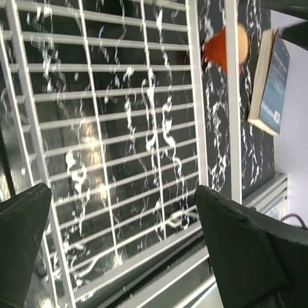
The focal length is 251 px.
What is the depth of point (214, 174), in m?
0.501
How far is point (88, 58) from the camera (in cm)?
30.6
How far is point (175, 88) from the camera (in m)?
0.407
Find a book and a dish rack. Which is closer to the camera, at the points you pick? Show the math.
Book: pixel (272, 83), depth ≈ 57.6 cm
Dish rack: pixel (113, 128), depth ≈ 34.0 cm
Compare the depths: 34.0 < 57.6
Answer: dish rack
